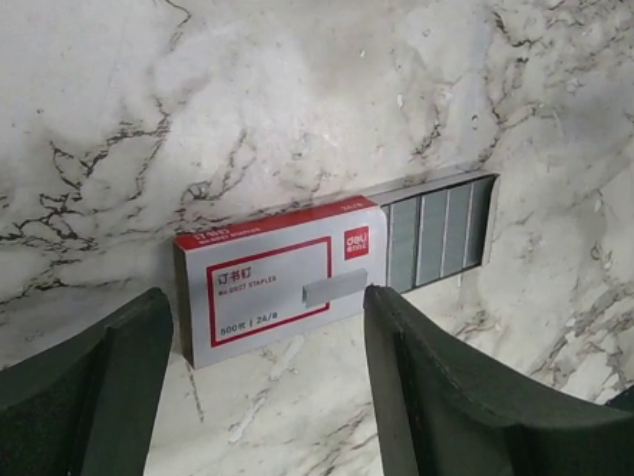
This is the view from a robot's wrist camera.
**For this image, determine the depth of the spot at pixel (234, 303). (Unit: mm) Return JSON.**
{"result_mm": 163}

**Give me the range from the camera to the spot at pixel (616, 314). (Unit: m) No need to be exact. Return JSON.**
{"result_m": 0.34}

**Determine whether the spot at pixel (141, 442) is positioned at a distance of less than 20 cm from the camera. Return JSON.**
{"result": true}

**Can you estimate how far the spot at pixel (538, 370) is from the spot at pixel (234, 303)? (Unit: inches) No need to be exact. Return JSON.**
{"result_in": 8}

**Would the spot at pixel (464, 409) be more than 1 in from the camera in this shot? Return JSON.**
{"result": true}

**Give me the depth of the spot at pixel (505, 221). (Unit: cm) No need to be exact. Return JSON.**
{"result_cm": 25}

